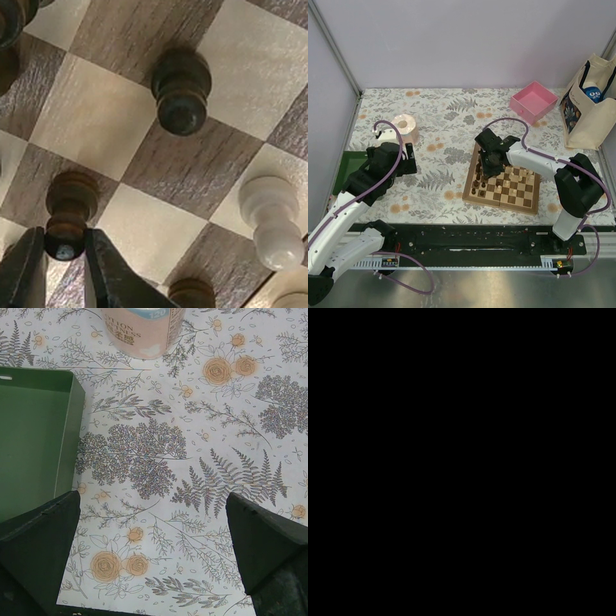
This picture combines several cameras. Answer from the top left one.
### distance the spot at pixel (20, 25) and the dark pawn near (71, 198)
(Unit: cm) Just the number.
7.3

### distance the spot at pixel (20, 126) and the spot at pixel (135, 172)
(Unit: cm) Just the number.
3.6

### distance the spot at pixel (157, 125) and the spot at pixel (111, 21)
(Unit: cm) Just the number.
3.1

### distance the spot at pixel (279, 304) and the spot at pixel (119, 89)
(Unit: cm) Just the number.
9.1

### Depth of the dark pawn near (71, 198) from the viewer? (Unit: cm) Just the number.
15.5

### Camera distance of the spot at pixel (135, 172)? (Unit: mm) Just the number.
157

